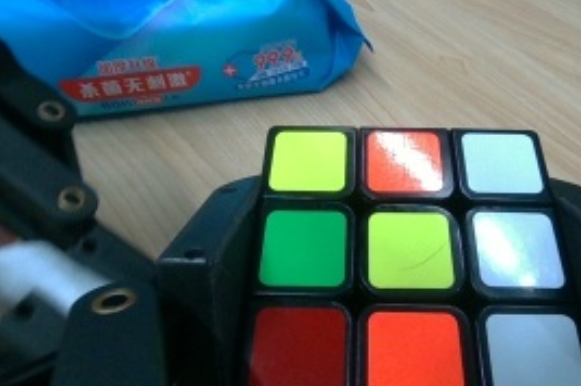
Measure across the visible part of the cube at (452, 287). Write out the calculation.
Actual size ≈ 4.9 cm
Opposite edges: (248, 287), (571, 287)
Size in the image = 571 - 248 = 323 px
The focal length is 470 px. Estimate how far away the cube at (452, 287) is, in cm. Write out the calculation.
Depth = focal length · actual size / size in the image = 470 · 4.9 / 323 = 7.1 cm
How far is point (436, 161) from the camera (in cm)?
8.3
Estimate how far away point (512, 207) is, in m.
0.08
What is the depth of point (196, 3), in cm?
20.8
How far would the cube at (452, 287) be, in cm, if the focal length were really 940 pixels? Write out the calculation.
Depth = focal length · actual size / size in the image = 940 · 4.9 / 323 = 14.3 cm
